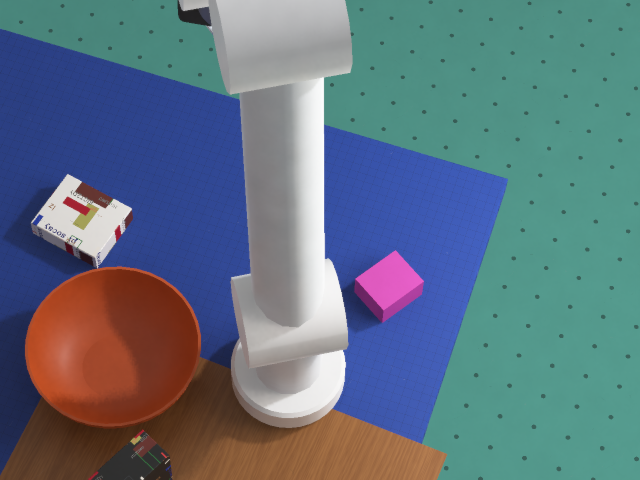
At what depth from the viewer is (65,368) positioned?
6.667ft

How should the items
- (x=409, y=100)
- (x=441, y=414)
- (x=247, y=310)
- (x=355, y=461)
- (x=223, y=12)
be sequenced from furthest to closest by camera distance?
(x=409, y=100) > (x=441, y=414) > (x=355, y=461) > (x=247, y=310) > (x=223, y=12)

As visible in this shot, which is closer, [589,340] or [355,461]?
[355,461]

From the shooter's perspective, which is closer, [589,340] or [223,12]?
[223,12]

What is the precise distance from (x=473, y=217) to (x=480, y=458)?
90.5 cm

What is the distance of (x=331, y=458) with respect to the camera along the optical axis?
2.000 m

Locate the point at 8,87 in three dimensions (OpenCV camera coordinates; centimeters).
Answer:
(-36.1, -17.7, 220.6)

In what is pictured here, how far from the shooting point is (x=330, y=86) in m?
3.277

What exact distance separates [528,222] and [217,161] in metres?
1.099

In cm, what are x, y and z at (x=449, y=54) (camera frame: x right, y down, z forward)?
(22.6, -32.3, 331.3)

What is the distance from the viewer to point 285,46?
1504 millimetres

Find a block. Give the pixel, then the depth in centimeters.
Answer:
[388,286], 206.1 centimeters

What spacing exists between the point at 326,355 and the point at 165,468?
25.4cm

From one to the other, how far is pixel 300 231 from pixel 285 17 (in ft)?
0.931

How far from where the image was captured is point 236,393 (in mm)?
2016

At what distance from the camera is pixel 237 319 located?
1923mm

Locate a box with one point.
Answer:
(82, 221)

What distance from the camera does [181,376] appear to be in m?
2.013

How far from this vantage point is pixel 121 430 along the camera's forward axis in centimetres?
201.0
